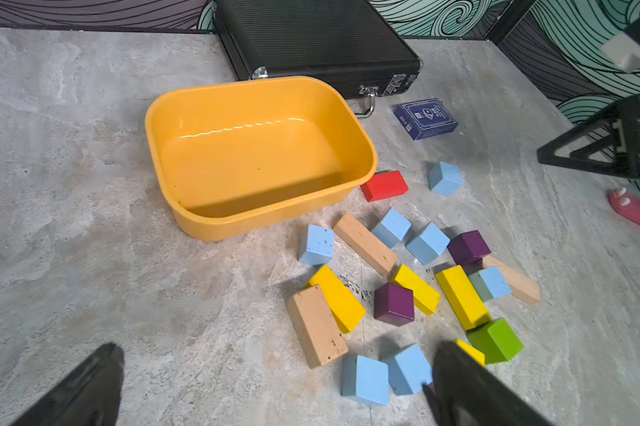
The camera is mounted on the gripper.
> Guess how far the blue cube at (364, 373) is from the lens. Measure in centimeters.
Seen from the camera, the blue cube at (364, 373) lies at a depth of 26.8cm.
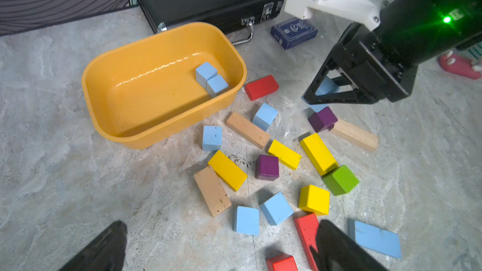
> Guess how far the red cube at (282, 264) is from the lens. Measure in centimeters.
Seen from the camera, the red cube at (282, 264) lies at a depth of 23.2cm.
